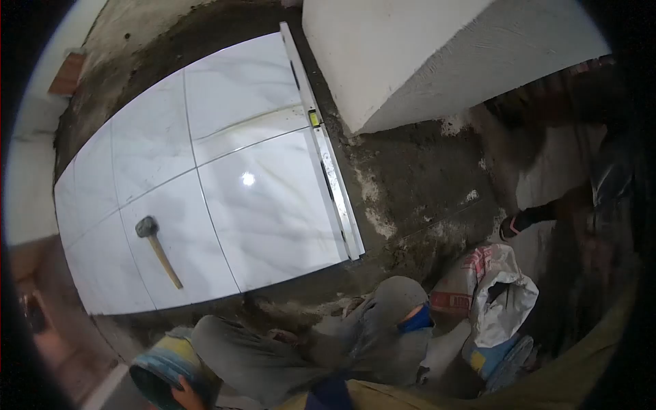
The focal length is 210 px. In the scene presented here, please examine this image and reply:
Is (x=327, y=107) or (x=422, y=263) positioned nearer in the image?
(x=327, y=107)

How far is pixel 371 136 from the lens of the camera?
0.612 m

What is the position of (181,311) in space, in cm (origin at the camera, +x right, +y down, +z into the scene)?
(-53.2, 38.8, 56.6)

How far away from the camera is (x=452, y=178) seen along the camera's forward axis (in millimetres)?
662

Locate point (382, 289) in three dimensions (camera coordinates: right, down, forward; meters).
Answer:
(0.110, 0.163, 0.379)

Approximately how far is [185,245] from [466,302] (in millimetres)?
889

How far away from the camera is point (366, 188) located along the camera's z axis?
622 millimetres

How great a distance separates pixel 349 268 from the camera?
24.73 inches

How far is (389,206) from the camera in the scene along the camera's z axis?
0.631m

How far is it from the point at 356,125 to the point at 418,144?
0.869 ft

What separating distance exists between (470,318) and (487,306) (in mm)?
198

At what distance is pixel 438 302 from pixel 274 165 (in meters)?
0.710

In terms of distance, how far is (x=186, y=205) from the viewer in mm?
542

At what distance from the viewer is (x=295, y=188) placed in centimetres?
58.6

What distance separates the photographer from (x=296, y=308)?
61.9 cm

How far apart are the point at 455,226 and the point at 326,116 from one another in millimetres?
595

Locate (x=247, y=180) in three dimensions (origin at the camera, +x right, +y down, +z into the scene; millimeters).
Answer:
(-221, -72, 564)

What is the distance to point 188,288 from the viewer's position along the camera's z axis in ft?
1.791

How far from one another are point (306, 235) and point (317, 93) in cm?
42.3

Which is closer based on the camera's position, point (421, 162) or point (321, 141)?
point (321, 141)
